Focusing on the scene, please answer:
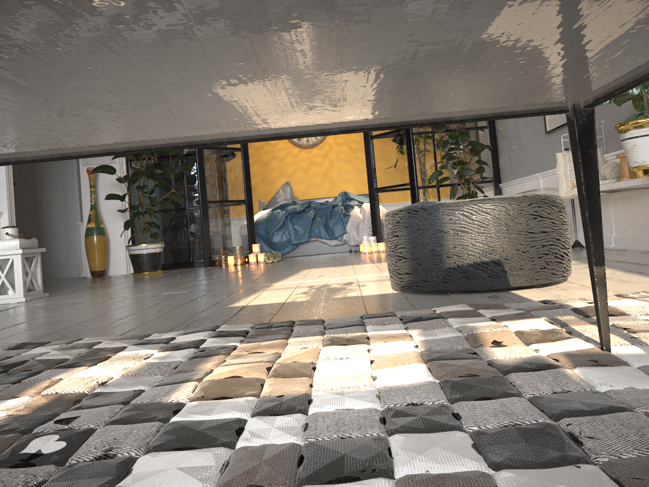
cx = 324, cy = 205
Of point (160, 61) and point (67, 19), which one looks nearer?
point (67, 19)

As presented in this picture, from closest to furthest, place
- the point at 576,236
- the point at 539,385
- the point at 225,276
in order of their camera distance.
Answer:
the point at 539,385 → the point at 576,236 → the point at 225,276

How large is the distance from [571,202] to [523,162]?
138 centimetres

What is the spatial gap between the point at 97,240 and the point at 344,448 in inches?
215

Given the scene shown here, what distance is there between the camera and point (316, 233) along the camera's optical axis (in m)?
6.34

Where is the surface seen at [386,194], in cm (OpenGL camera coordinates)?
(65, 11, -583)

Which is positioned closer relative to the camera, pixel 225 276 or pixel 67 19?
pixel 67 19

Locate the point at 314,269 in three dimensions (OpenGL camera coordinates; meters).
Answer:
(-0.07, -0.46, -4.00)

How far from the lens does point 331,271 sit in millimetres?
3689

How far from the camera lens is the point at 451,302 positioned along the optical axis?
73.6 inches

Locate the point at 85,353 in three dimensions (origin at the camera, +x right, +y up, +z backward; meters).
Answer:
(-0.59, -0.37, -1.39)

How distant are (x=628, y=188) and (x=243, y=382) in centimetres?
277

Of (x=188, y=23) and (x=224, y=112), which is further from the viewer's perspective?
(x=224, y=112)

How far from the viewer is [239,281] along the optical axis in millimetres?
3553

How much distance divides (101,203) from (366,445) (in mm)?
5798

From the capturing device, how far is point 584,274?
2318mm

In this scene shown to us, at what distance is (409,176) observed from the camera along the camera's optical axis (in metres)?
5.59

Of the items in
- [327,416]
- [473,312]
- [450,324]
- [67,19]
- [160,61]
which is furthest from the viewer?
[473,312]

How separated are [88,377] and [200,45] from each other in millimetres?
845

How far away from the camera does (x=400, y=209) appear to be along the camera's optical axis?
2.18 metres

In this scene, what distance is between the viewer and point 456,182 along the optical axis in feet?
19.6

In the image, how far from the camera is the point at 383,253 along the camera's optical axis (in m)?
5.37

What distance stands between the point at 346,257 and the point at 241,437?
458 centimetres
